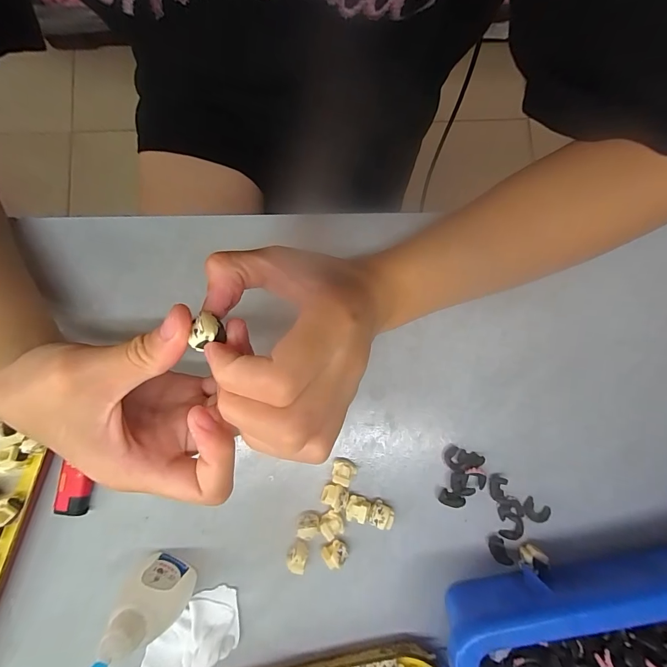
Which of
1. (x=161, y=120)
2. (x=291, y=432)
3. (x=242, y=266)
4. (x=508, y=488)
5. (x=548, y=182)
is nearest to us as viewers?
(x=291, y=432)

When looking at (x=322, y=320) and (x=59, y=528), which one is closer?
(x=322, y=320)

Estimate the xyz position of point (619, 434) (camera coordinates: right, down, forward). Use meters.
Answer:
(0.196, 0.069, 0.250)

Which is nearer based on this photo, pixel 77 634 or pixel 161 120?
pixel 77 634

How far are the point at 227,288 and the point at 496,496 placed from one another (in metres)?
0.211

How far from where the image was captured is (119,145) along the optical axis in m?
1.130

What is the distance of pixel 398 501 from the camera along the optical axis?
0.238 meters

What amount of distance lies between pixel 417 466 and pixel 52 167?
1273 mm

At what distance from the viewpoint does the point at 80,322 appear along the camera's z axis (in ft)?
0.802

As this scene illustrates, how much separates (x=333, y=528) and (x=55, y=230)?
27.9 cm

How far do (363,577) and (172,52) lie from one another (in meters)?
0.518

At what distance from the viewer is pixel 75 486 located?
0.752 feet

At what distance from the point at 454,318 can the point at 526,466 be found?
0.109 m

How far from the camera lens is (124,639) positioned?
17.1 cm

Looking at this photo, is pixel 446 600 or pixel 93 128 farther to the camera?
pixel 93 128

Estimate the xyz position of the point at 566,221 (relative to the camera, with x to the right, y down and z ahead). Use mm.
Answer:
(140, -67, 218)

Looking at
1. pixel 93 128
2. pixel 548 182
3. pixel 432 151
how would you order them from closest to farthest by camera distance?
pixel 548 182
pixel 432 151
pixel 93 128

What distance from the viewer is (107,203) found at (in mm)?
1118

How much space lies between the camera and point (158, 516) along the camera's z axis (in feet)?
0.779

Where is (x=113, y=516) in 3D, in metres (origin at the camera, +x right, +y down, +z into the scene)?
(-0.144, 0.119, 0.237)

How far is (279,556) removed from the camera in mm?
235

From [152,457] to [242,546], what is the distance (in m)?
0.116

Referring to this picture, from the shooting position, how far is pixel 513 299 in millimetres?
255
